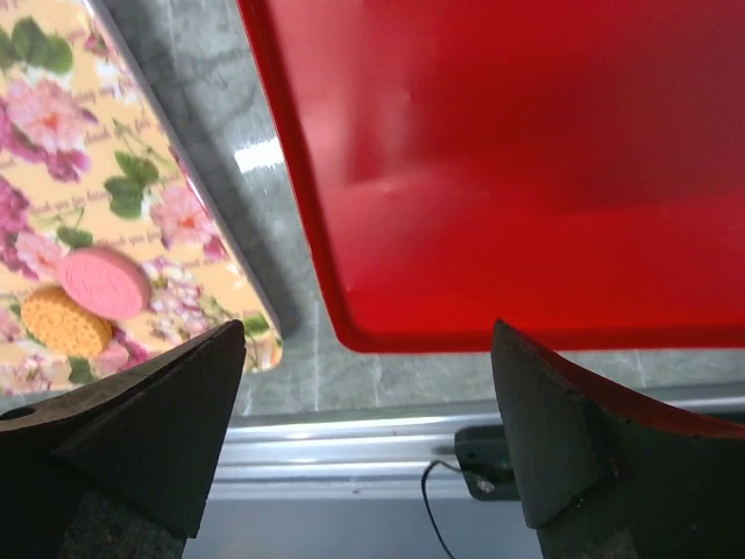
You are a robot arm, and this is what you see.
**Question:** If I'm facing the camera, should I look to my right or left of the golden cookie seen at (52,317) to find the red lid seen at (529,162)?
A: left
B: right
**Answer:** A

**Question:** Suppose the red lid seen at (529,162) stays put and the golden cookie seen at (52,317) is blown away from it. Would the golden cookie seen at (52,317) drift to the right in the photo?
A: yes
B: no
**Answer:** B

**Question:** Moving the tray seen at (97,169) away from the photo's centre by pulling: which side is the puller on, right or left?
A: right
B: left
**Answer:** B

